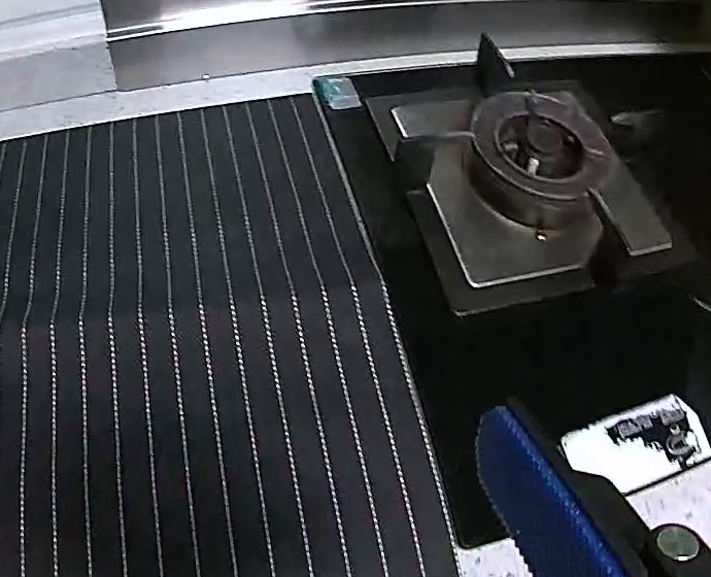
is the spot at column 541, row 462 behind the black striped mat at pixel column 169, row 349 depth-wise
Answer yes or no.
No.
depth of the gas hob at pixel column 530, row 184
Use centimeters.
44.4 cm.
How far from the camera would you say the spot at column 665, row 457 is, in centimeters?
36.9 cm.
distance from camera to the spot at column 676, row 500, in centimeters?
36.0 cm.
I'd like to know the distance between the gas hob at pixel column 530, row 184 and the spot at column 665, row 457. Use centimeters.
21.2 cm.
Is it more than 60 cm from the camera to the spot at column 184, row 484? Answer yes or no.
No.
